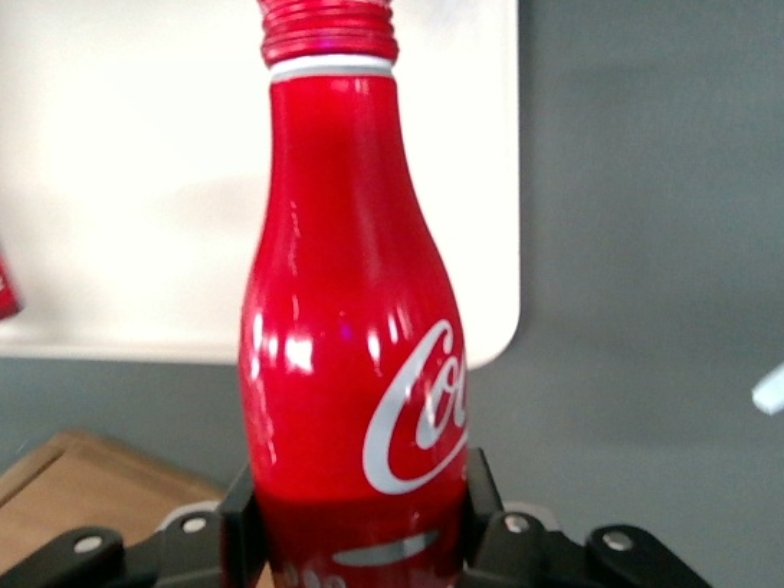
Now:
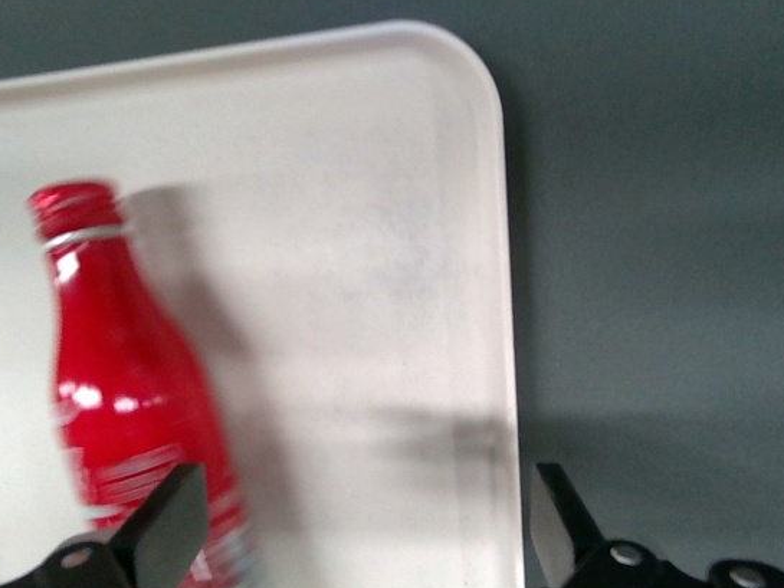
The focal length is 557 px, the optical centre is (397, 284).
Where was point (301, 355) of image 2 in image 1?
hidden
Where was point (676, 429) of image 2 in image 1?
[631, 128]
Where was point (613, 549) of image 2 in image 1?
on the gripper
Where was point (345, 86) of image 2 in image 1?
out of view
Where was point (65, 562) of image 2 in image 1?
on the gripper
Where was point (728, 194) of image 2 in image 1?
out of view
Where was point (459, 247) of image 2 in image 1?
out of view
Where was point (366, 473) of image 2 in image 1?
hidden
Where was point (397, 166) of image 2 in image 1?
out of view
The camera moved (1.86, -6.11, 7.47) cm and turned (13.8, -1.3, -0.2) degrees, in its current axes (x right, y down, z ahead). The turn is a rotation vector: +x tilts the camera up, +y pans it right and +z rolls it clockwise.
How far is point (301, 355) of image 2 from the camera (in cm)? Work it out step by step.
In image 1: hidden, so can't triangulate
Estimated depth ≈ 21.6 cm
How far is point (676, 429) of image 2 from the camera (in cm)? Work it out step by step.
In image 1: (631, 128)
Lens distortion: small
Corrected for the turn = (631, 128) rotated by (-13.8, 1.3, 0.2) degrees = (637, 266)
Disparity in y = 266 − 429 = -163 px
Pixels from centre = 266 − 284 = -18 px
Depth = (focal length × move down − pixels from centre × move ahead) / disparity = (557 × (-6.11) − (-18) × 7.47) / (-163) = (-3403.27 − (-134.46)) / (-163) = -3268.81 / (-163) = 20.1 cm
